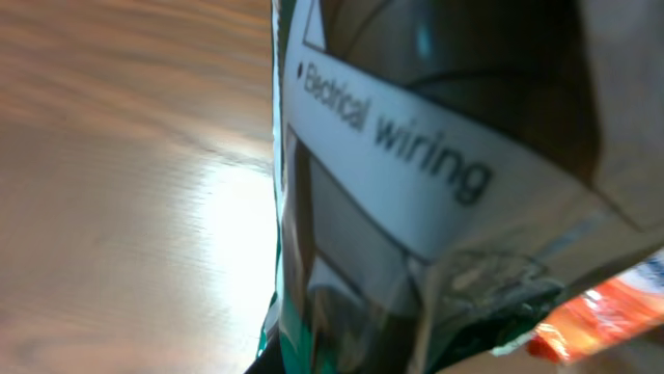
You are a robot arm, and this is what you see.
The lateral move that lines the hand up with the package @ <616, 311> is 14.2 centimeters right.
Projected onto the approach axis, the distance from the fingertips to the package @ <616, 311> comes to 5.4 centimeters.
